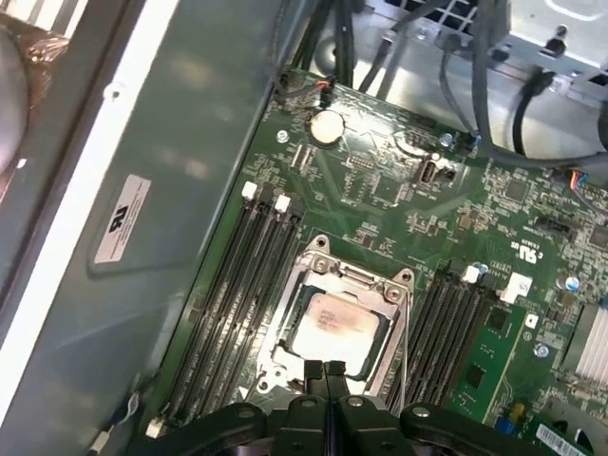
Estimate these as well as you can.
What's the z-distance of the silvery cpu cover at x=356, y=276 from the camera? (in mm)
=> Looks like 224 mm.
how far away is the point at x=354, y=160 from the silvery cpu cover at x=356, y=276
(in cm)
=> Around 7 cm.
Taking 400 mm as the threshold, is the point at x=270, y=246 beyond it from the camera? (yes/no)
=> No.
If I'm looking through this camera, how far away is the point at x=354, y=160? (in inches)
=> It's roughly 9 in from the lens.
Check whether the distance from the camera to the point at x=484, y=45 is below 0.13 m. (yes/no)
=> No.
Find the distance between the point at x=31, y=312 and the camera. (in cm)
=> The point at x=31, y=312 sits about 8 cm away.
